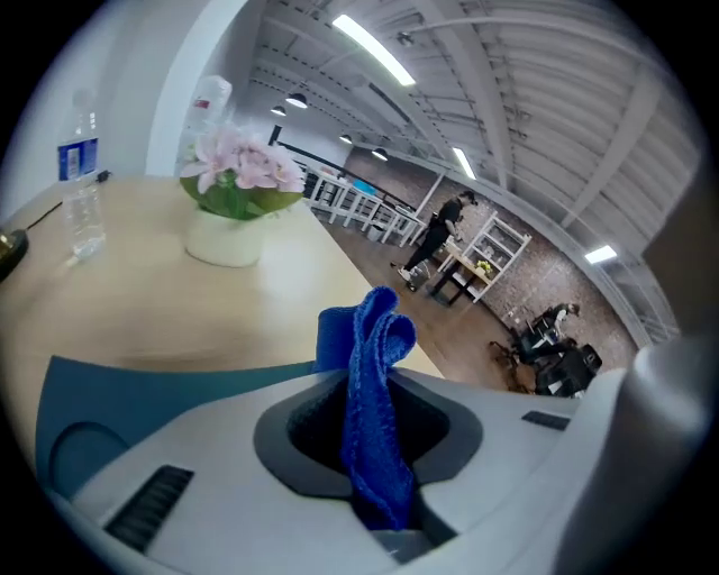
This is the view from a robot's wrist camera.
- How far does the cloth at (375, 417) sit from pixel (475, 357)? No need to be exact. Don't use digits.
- Two hundred fifty-three centimetres
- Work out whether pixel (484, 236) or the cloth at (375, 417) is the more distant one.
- Pixel (484, 236)
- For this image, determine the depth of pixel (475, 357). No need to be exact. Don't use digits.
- One hundred eighty-nine centimetres
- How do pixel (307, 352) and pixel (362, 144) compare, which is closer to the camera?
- Pixel (307, 352)
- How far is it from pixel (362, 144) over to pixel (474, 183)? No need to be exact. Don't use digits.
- Three hundred ninety-seven centimetres
